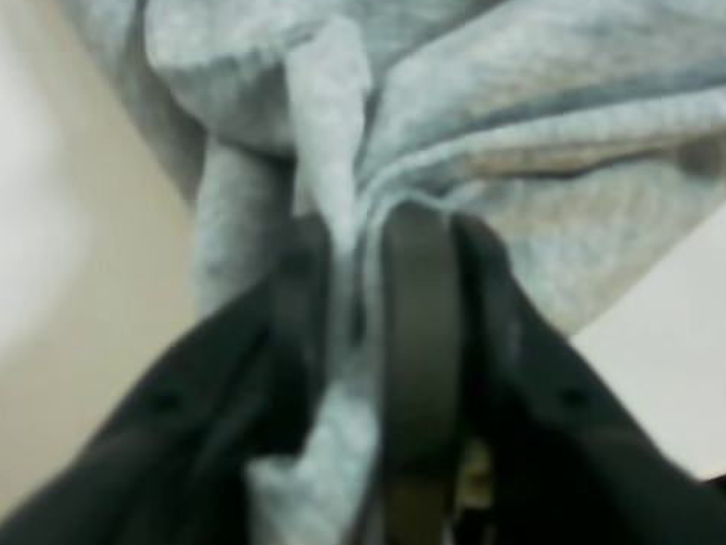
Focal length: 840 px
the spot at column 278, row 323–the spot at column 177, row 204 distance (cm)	11.0
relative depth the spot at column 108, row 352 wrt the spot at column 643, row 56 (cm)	9.3
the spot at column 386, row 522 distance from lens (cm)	9.5
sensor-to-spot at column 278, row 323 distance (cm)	10.0
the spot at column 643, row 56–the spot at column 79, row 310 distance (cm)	15.5
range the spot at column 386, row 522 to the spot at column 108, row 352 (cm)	14.6
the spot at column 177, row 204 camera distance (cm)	20.2
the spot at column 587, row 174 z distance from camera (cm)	13.7
